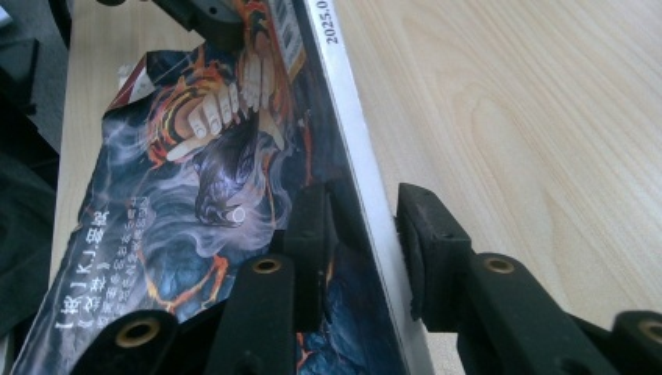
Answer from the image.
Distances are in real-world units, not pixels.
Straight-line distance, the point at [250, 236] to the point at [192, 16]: 10 centimetres.
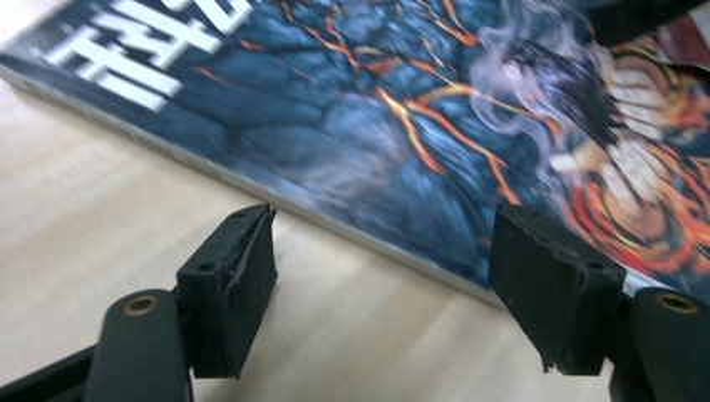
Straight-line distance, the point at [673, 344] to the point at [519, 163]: 9 centimetres.
